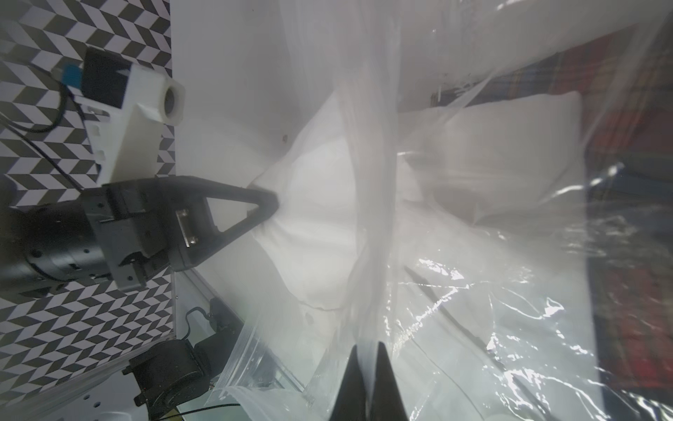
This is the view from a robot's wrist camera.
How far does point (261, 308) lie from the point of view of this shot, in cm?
38.9cm
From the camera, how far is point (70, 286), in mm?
508mm
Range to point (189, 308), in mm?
584mm
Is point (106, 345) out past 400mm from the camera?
yes
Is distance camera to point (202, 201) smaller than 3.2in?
no
